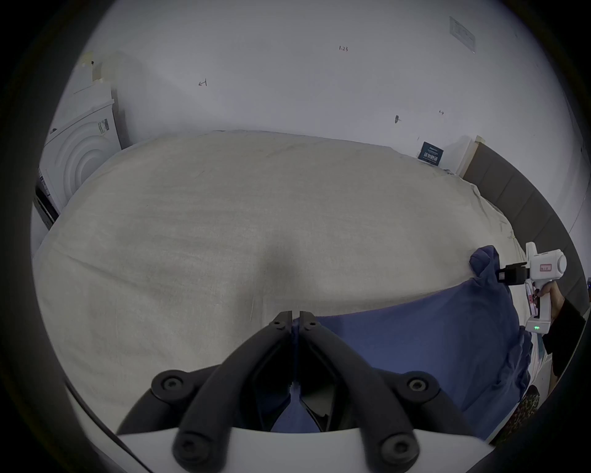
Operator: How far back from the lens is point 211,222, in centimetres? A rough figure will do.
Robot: 27 centimetres
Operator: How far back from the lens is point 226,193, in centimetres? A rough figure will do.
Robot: 32 centimetres
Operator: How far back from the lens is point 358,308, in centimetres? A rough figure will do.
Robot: 20 centimetres
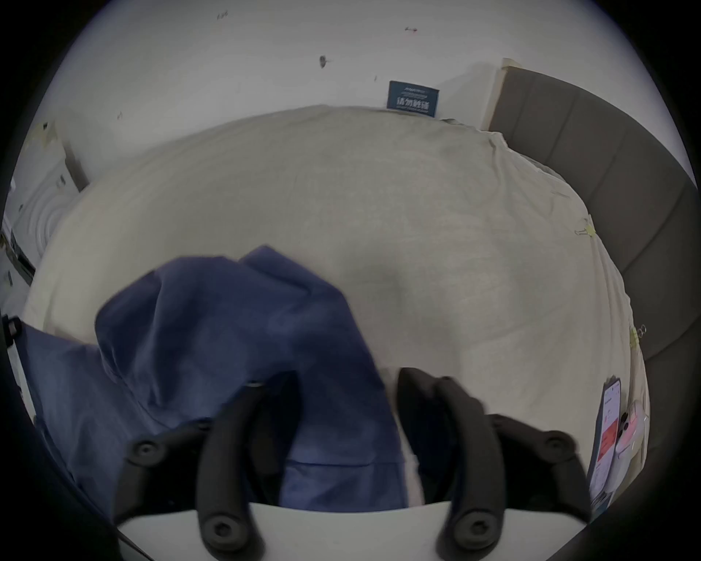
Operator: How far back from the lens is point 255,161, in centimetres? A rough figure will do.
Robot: 25 centimetres
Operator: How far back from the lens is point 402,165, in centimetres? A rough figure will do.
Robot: 25 centimetres
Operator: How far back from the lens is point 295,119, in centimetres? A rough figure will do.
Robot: 41 centimetres
